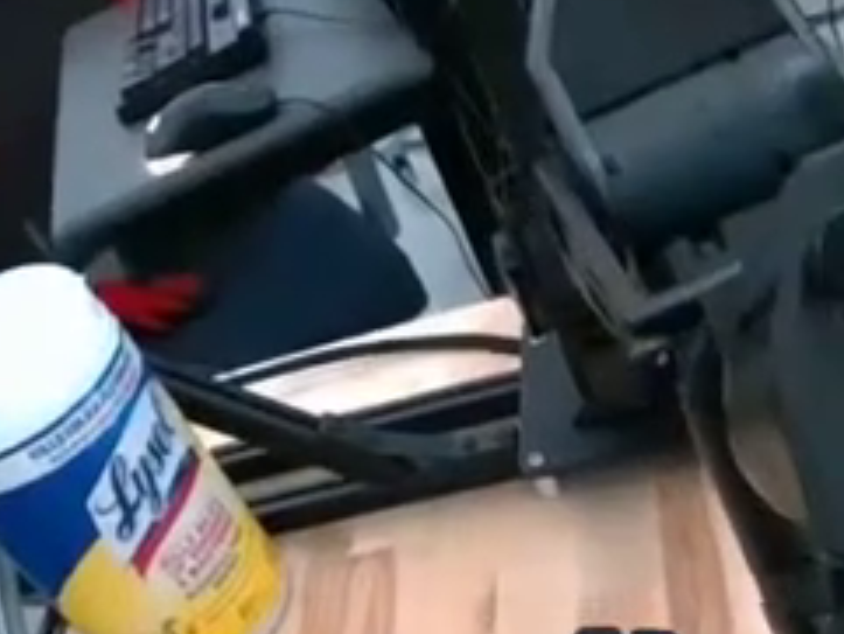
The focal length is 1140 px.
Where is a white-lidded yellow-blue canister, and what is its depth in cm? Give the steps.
Pixel: (99, 478)
Edge pixels: (9, 553), (181, 410)
Span in the image = √((181 - 9)² + (553 - 410)²) = 224 px
True span ≈ 10.3 cm
Depth = focal length × true span / span in the image = 1140 × 10.3 / 224 = 52.4 cm
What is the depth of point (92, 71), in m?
1.198
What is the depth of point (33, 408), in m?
0.489
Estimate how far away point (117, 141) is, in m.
1.032
